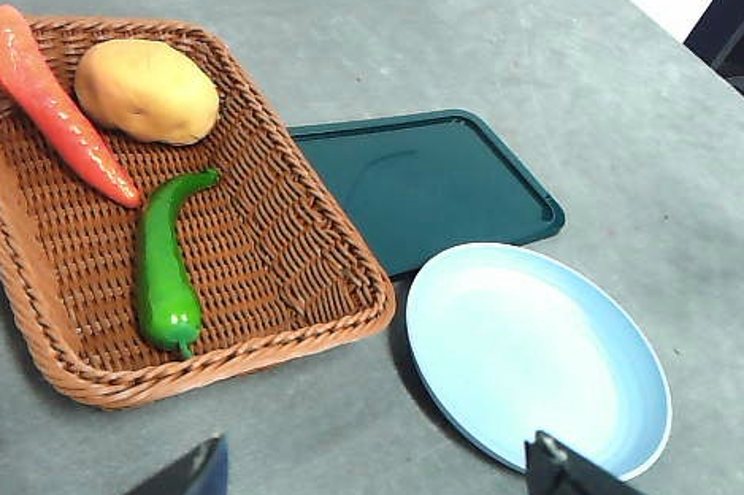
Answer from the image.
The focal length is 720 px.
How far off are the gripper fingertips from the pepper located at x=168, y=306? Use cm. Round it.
Distance is 28cm.
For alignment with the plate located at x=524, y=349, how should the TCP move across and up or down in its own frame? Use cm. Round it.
The alignment correction needed for the plate located at x=524, y=349 in the gripper's frame is 11cm to the right and 14cm down.
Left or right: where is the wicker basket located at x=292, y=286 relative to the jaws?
Left, as far as I can tell.
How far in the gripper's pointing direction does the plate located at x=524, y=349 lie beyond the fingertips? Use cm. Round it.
Around 37cm forward.
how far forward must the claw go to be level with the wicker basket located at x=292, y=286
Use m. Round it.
Roughly 0.32m ahead of the tips.
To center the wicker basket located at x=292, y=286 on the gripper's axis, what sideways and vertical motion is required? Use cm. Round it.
It's 6cm to the left and 7cm down in the gripper's frame.
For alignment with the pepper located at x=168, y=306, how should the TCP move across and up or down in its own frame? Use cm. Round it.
The alignment correction needed for the pepper located at x=168, y=306 in the gripper frame is 11cm to the left and 6cm down.
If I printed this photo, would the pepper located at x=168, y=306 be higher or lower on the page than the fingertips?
In the photo, the pepper located at x=168, y=306 appears higher than the fingertips.
